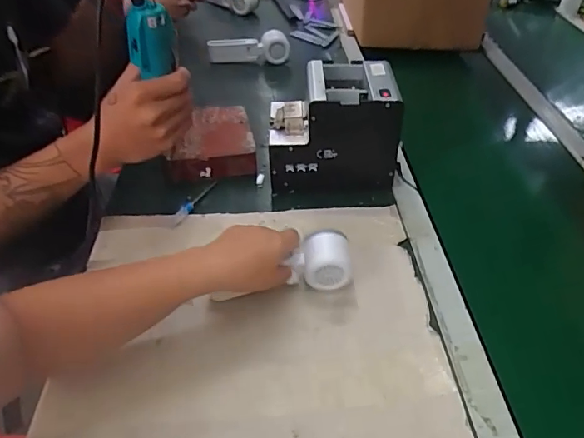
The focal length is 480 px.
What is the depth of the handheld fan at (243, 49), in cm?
101.4
